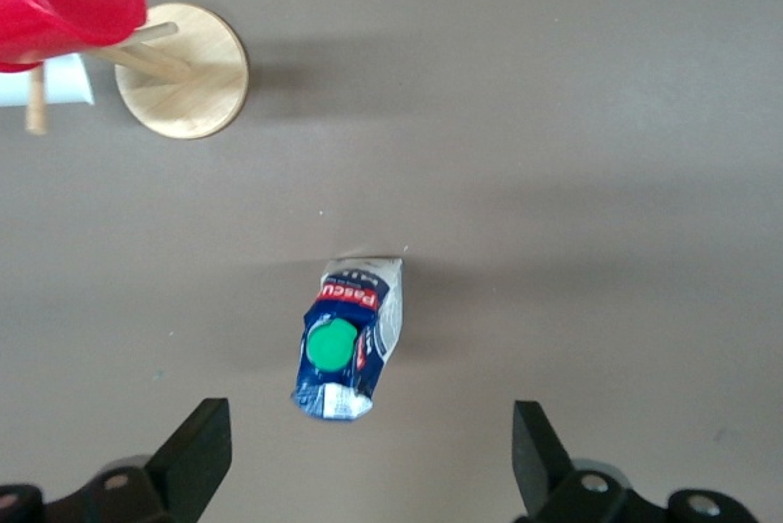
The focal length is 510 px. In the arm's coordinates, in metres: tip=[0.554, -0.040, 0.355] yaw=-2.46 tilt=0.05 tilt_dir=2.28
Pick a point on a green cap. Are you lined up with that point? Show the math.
Green cap: at (330, 343)
Where the gripper would land: (392, 253)
Gap right in the image ~ -0.038 m
Gap up in the image ~ -0.030 m
Image right, in the arm's axes = (cos(yaw), sin(yaw)) = (cos(-2.46), sin(-2.46)) = (-0.777, -0.630)
Image up, in the arm's axes = (-sin(yaw), cos(yaw)) = (0.630, -0.777)
Move = gap right * image right + gap up * image up = -0.038 * (-0.777, -0.630) + (-0.030) * (0.630, -0.777) = (0.011, 0.047) m
New position = tip + move = (0.554, -0.040) + (0.011, 0.047) = (0.565, 0.007) m
Distance to move = sqrt(0.011**2 + 0.047**2) = 0.048 m
Lined up (within 0.02 m)? 0.048 >= 0.02, so no
